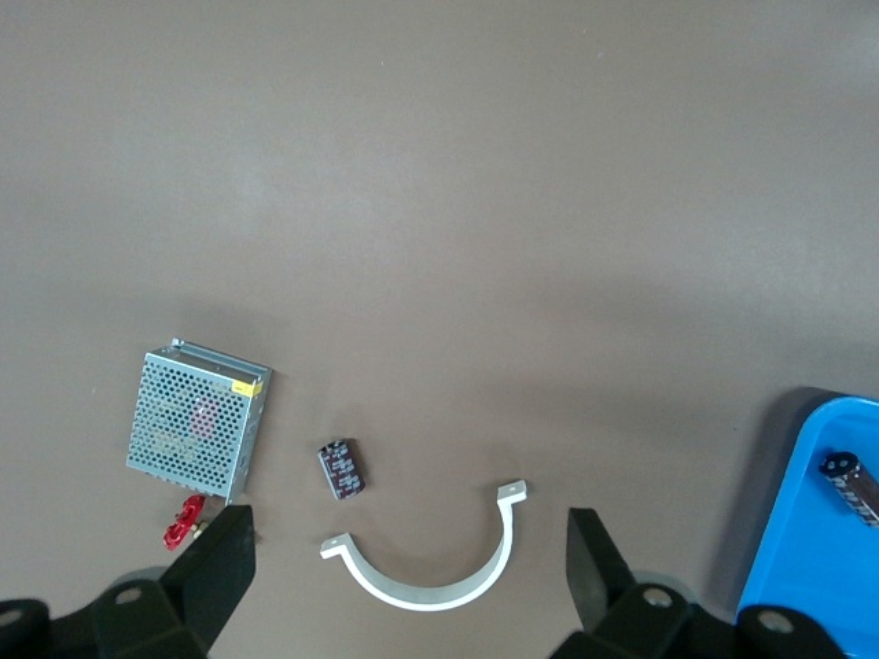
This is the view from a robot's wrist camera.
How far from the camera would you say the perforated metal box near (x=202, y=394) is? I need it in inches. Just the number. 18.0
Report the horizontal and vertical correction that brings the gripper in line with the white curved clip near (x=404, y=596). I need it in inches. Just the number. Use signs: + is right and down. -1.1, 8.4
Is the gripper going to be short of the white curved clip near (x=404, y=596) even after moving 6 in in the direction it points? yes
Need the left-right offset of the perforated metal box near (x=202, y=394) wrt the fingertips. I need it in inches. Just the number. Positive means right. -7.8
